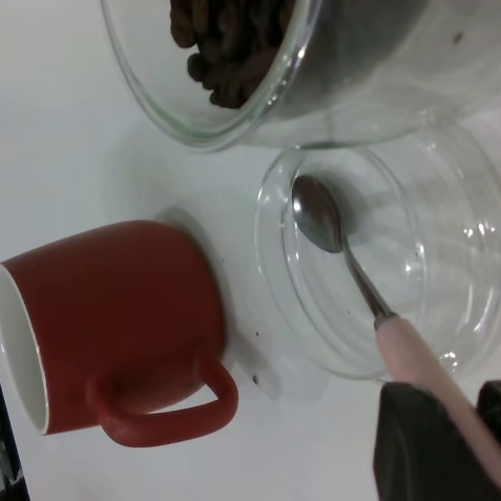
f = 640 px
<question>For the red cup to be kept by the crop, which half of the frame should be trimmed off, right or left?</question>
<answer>Right</answer>
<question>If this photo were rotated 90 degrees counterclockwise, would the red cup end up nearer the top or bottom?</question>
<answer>Bottom</answer>
